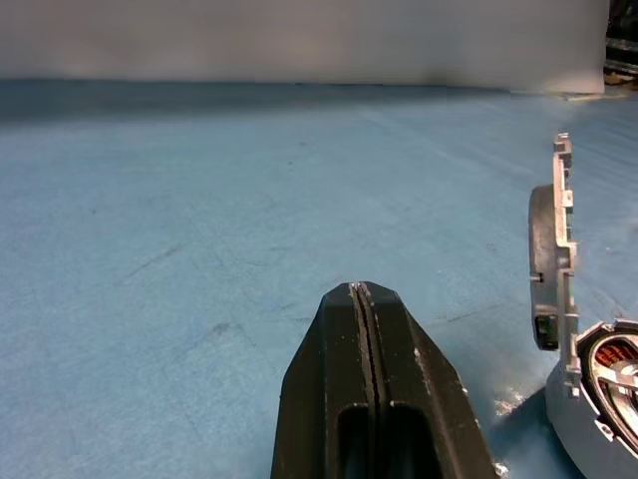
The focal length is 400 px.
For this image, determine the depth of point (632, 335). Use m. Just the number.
0.176
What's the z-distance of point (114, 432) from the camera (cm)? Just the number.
14.3
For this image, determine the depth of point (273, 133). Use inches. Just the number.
15.4
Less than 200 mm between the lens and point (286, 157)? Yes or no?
No
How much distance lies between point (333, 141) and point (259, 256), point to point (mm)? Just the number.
210
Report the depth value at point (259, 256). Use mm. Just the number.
237
